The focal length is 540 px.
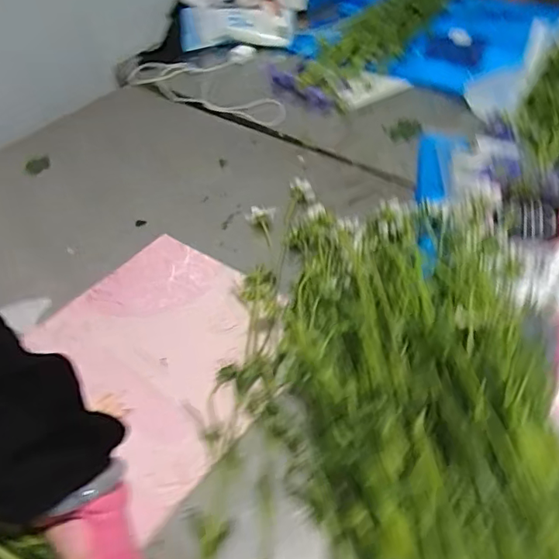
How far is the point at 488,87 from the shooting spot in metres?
1.105

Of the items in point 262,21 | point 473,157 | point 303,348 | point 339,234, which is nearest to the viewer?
point 303,348

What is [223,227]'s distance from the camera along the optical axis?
94.8 cm

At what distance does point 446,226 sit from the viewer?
32.33 inches

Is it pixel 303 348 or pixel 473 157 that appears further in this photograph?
pixel 473 157

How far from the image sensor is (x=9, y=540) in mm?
426

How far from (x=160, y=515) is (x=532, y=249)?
644 millimetres

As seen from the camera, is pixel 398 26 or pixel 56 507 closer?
pixel 56 507

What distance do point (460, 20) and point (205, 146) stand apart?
73.0 centimetres

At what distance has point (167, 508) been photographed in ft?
1.999

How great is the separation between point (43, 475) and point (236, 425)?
290mm

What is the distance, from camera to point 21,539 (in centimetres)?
42.6

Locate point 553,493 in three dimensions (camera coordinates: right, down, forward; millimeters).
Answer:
(264, 204, 517)

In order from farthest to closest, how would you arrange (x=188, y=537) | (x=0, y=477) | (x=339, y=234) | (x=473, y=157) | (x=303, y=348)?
(x=473, y=157), (x=339, y=234), (x=303, y=348), (x=188, y=537), (x=0, y=477)

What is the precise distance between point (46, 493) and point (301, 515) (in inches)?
11.23

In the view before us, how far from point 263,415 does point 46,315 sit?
39.5 cm

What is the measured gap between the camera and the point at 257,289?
0.804 m

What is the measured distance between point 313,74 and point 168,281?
0.639 m

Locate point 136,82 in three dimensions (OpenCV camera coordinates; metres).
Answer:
(-0.374, -0.522, 1.401)

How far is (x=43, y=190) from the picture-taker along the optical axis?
3.558 feet

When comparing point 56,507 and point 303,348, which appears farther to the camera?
point 303,348

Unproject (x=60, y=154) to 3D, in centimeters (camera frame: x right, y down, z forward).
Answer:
(-47.9, -27.6, 118.0)

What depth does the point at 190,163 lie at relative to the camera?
109.9 cm
